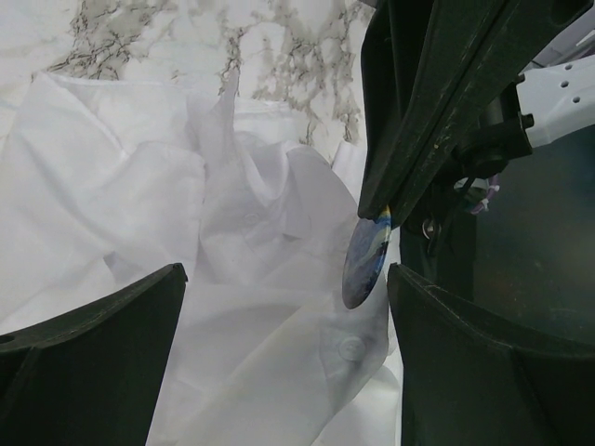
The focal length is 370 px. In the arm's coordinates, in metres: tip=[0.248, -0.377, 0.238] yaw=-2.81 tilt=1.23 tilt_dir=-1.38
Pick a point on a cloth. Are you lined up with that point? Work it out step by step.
Cloth: at (128, 178)
Where the gripper would land, going straight down: (209, 317)
Error right in the picture ≈ -0.082 m
Error up in the picture ≈ 0.109 m
Picture right, in the arm's axes = (cos(yaw), sin(yaw)) = (cos(-2.81), sin(-2.81)) = (-0.946, -0.326)
Picture up, in the arm's axes = (-sin(yaw), cos(yaw)) = (0.326, -0.946)
Move = error right · picture right + error up · picture up = -0.082 · (-0.946, -0.326) + 0.109 · (0.326, -0.946) = (0.113, -0.076) m
Target = tip + move = (0.248, -0.377) + (0.113, -0.076) = (0.361, -0.453) m
Distance to move = √(0.113² + (-0.076)²) = 0.136 m
Lined up (within 0.02 m)? 0.136 ≥ 0.02, so no
